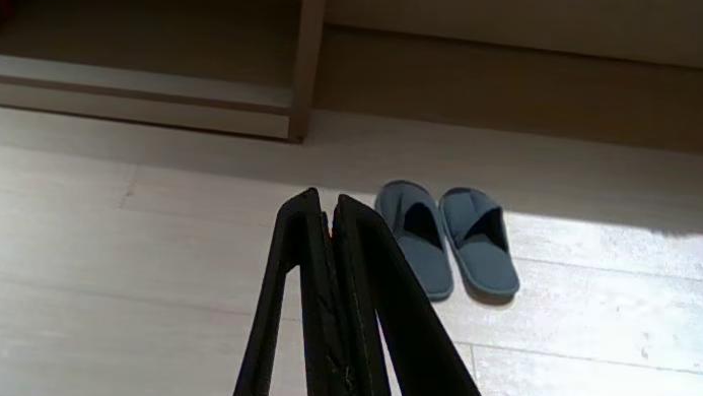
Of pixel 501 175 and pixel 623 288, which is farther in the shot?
pixel 501 175

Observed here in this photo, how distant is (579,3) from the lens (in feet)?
5.46

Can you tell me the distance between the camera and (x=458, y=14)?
1688 millimetres

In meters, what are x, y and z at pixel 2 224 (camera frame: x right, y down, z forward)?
(-0.566, 0.042, 1.009)

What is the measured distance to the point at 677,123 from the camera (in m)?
1.55

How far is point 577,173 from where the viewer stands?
4.425 feet

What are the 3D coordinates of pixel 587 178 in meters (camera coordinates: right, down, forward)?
(0.456, -0.037, 1.341)

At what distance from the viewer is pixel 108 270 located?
97.1 centimetres

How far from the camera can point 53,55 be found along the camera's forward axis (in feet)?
4.25

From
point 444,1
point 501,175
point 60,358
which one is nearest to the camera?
point 60,358

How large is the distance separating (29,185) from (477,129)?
891mm

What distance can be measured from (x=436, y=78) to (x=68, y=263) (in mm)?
949

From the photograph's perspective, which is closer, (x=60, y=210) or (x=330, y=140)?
(x=60, y=210)

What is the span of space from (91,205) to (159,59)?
0.40 meters

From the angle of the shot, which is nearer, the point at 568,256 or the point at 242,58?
the point at 568,256

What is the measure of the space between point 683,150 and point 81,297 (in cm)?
123.4

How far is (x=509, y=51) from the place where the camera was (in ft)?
5.64

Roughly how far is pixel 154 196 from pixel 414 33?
88.3 cm

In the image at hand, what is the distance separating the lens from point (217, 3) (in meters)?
1.55

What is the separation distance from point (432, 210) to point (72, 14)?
36.31 inches

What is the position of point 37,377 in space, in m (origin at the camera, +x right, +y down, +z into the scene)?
(-0.410, 0.233, 0.805)

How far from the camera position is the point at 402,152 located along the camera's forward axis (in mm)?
1320

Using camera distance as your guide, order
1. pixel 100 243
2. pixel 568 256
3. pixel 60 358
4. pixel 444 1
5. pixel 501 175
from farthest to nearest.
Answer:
pixel 444 1 → pixel 501 175 → pixel 568 256 → pixel 100 243 → pixel 60 358
